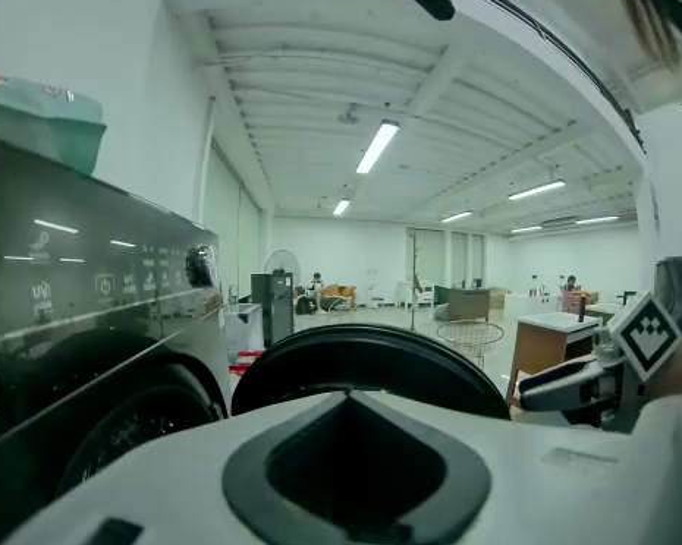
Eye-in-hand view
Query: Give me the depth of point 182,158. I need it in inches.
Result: 52.7
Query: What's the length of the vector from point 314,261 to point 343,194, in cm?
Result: 171.3
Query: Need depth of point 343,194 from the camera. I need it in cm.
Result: 490.5
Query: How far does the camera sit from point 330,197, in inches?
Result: 197.8
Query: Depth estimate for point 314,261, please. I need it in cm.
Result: 531.3
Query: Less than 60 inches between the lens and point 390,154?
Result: nope
